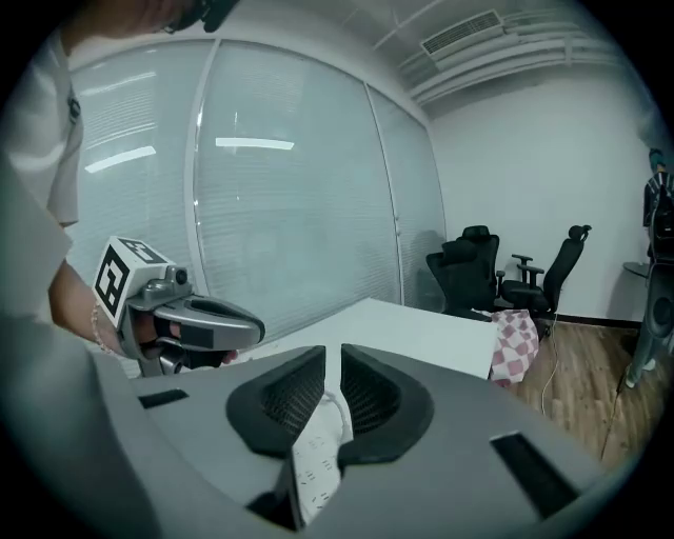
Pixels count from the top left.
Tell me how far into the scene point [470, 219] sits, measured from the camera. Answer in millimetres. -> 1584 mm
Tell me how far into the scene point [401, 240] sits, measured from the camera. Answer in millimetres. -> 1098 mm
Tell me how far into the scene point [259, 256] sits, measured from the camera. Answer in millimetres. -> 569 mm
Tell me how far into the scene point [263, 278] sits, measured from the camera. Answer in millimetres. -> 581 mm
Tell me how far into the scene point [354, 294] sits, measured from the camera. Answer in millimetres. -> 850 mm
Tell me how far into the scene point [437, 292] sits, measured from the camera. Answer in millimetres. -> 1604 mm
